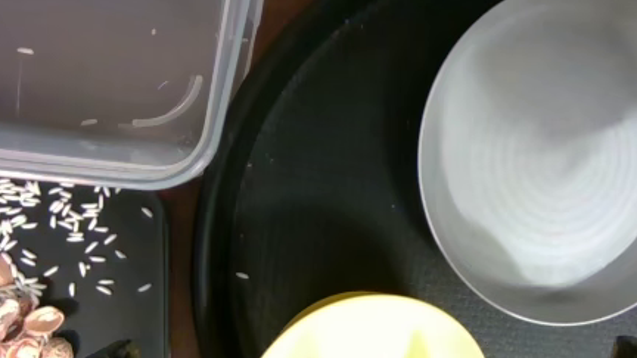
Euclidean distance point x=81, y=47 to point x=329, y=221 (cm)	14
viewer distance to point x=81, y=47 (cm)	24
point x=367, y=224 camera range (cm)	26
